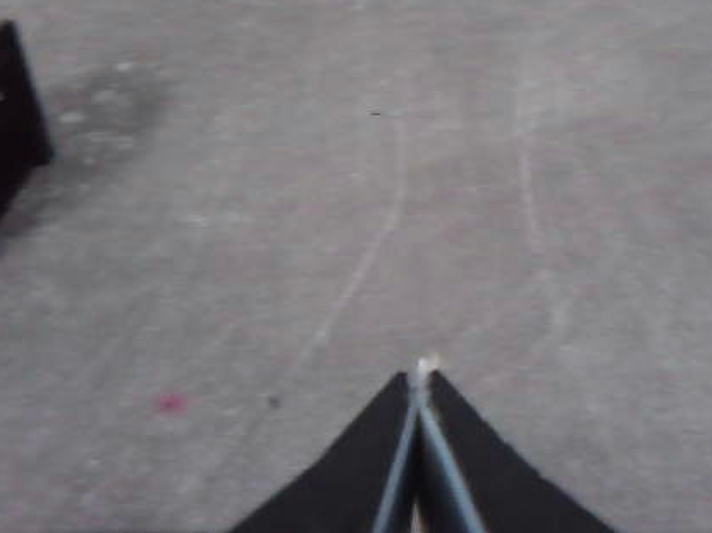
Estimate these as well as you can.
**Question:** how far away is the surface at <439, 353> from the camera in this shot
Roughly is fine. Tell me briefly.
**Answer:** 31 cm from the camera.

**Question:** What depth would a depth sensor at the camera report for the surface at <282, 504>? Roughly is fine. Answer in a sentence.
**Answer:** I'd estimate 9 cm.

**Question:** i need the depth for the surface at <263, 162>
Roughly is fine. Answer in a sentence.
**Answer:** The camera is 44 cm from the surface at <263, 162>.

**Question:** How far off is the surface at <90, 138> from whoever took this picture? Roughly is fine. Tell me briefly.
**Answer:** 47 cm, roughly.

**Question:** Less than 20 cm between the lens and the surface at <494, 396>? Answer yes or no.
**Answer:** No.

